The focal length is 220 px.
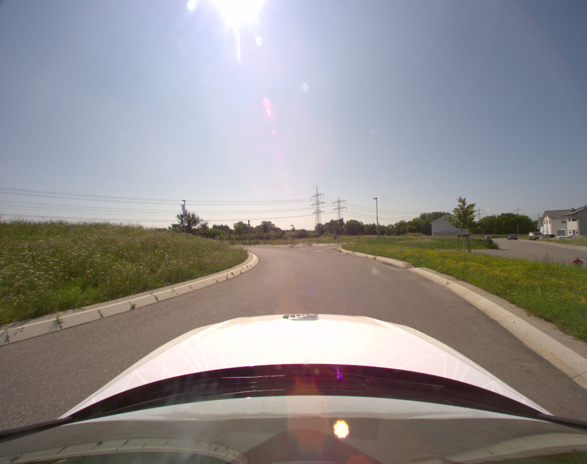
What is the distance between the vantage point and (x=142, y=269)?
18.6ft

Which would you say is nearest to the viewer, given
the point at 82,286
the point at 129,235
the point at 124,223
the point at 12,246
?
the point at 82,286

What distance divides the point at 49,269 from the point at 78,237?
488cm

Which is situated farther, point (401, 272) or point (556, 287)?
point (401, 272)

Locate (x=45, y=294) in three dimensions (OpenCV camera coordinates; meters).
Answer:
(-4.49, 1.12, 3.92)

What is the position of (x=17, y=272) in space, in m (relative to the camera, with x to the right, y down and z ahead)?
(-6.08, 0.89, 4.76)

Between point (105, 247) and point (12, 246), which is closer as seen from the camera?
point (12, 246)

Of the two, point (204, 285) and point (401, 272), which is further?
point (401, 272)

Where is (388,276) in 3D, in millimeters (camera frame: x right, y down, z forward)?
(3101, 1532, 7525)

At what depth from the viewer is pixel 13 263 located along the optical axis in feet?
17.1

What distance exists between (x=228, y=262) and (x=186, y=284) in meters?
3.53

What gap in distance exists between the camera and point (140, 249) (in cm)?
770

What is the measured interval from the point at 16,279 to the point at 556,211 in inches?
3785

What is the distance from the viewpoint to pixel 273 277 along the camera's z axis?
756cm

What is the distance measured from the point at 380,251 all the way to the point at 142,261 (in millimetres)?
11939

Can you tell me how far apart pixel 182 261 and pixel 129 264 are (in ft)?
5.04

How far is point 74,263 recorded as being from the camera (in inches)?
232

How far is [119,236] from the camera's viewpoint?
34.3 ft

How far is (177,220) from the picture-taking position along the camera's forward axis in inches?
2370

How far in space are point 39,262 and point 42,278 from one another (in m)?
0.61

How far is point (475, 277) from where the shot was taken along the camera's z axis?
18.7 ft

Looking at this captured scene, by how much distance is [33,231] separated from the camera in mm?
7999

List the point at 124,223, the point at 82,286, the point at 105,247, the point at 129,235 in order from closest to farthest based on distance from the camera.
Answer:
1. the point at 82,286
2. the point at 105,247
3. the point at 129,235
4. the point at 124,223
